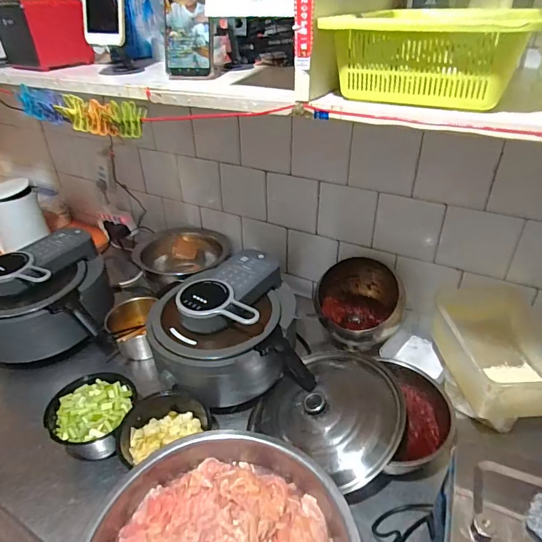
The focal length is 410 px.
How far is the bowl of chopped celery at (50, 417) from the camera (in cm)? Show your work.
Edge pixels: (45, 408), (132, 408)
Physical span: about 17.7 cm
Span in pixels = 132 - 45 = 87 px
Distance from the camera = focal length * physical span / span in pixels = 410 * 17.7 / 87 = 83.4 cm
